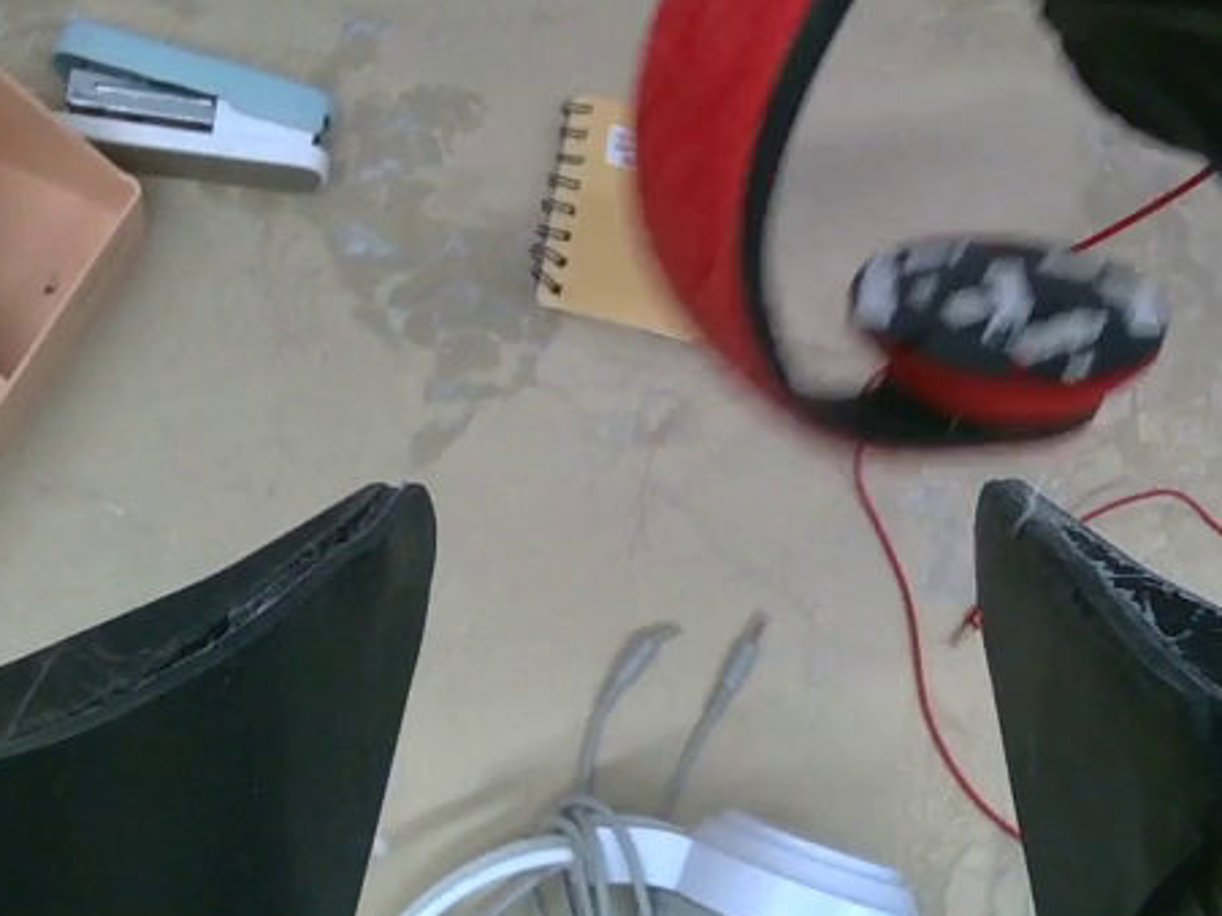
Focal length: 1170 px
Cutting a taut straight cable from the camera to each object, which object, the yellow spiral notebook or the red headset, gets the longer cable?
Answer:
the yellow spiral notebook
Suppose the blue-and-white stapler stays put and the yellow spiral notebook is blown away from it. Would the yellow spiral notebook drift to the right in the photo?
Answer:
yes
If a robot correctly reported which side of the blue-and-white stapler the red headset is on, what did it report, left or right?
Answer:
right
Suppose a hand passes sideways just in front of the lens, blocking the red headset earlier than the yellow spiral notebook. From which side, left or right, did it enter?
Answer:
right
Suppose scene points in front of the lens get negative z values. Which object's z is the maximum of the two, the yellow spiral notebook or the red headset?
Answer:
the red headset
